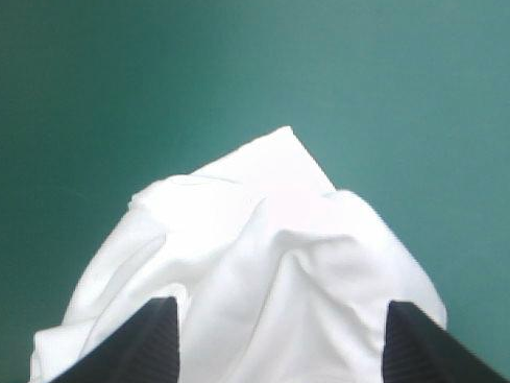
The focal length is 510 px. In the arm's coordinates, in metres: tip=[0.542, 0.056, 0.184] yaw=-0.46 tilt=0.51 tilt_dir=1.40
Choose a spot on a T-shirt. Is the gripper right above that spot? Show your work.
T-shirt: at (267, 255)
Where the gripper would land: (303, 313)
Offset right in the picture ≈ -0.011 m
Offset up in the picture ≈ 0.020 m
Picture right, in the arm's axes = (cos(yaw), sin(yaw)) = (cos(-0.46), sin(-0.46)) = (0.896, -0.444)
Picture up, in the arm's axes = (-sin(yaw), cos(yaw)) = (0.444, 0.896)
Move = offset right × picture right + offset up × picture up = -0.011 × (0.896, -0.444) + 0.020 × (0.444, 0.896) = (-0.001, 0.023) m
New position = tip + move = (0.542, 0.056) + (-0.001, 0.023) = (0.541, 0.079) m
Distance to move = √((-0.001)² + 0.023²) = 0.023 m
Lined up (within 0.02 m)? 0.023 ≥ 0.02, so no
